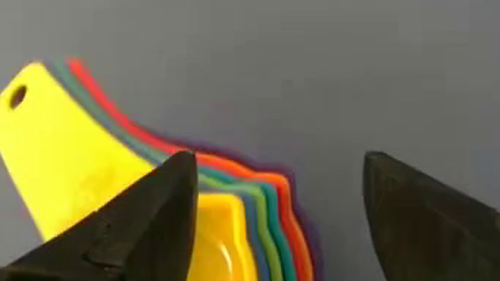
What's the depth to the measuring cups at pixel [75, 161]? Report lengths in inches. 6 inches
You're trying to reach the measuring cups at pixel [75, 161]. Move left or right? left
